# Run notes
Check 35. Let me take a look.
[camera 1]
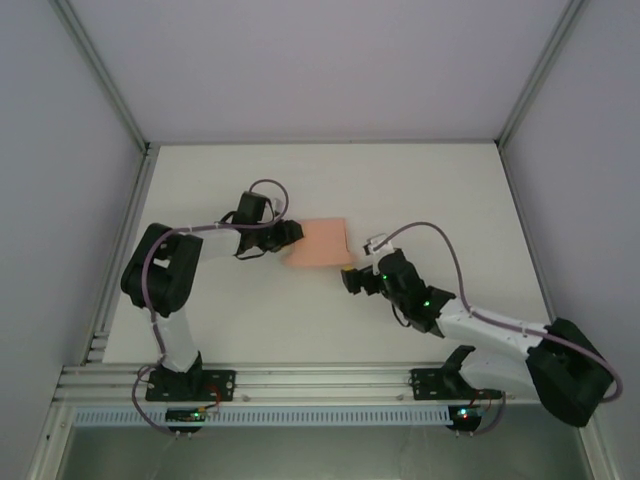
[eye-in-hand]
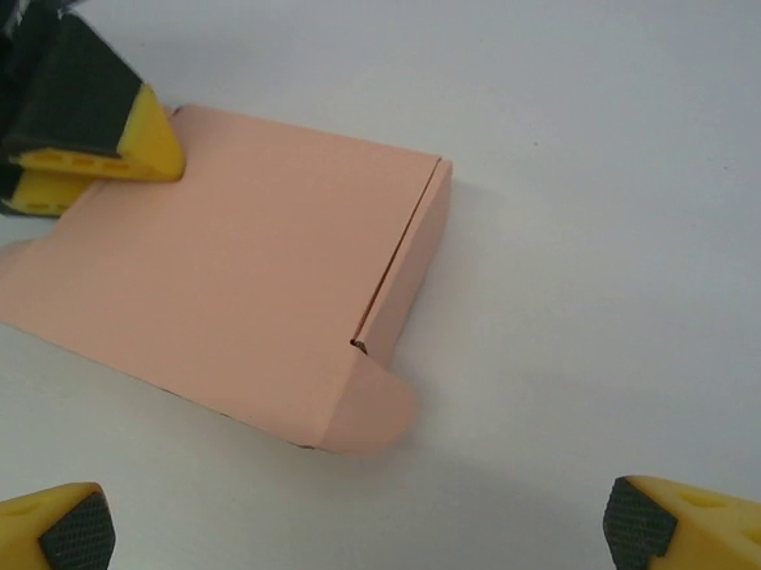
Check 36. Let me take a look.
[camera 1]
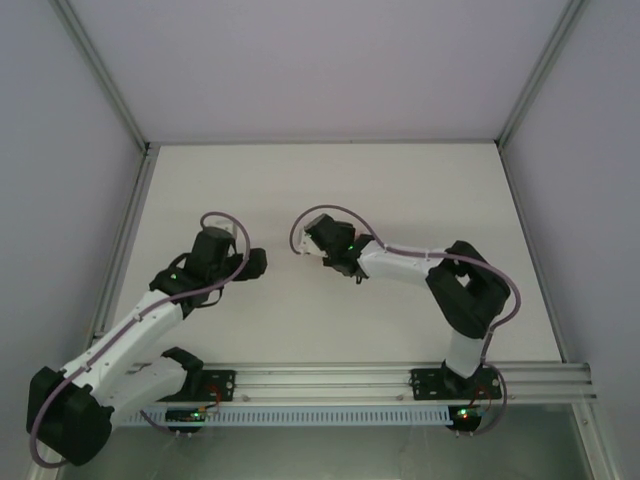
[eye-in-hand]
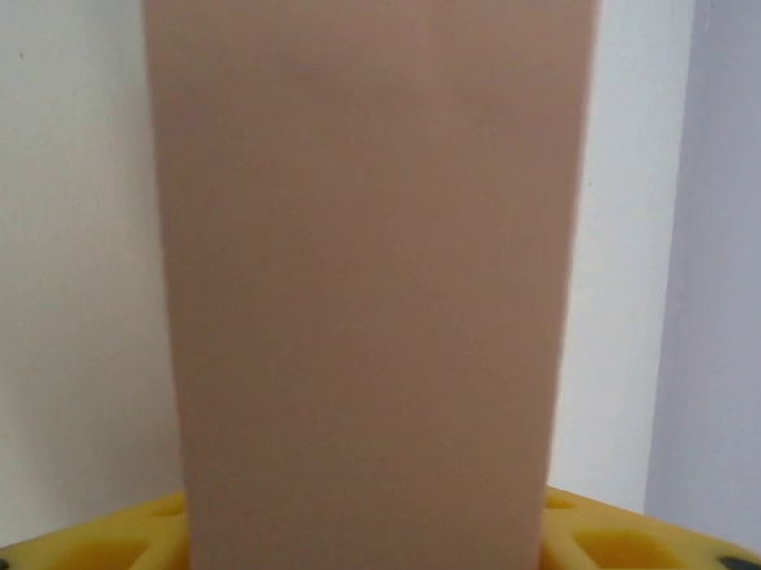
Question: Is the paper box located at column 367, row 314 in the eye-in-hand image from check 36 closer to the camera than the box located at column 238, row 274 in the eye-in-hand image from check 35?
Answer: yes

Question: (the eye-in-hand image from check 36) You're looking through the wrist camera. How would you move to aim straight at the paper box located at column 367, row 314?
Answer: 0.0 cm to the right / 4.9 cm up

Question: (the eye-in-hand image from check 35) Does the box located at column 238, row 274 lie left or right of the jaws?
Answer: left

